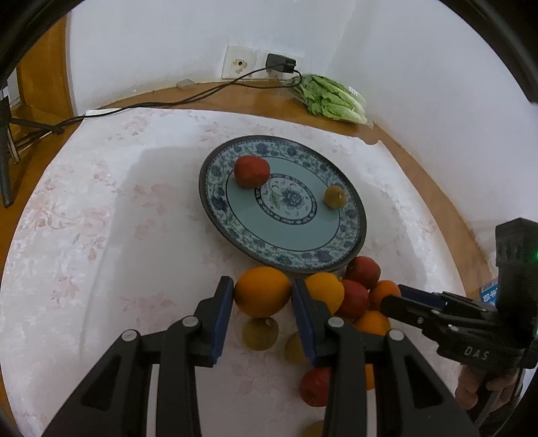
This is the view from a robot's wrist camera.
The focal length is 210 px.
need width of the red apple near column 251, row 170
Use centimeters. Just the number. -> 3.4
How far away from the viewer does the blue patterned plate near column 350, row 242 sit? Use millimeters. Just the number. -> 187
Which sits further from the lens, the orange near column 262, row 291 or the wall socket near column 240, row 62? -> wall socket
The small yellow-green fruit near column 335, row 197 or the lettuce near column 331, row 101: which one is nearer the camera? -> small yellow-green fruit
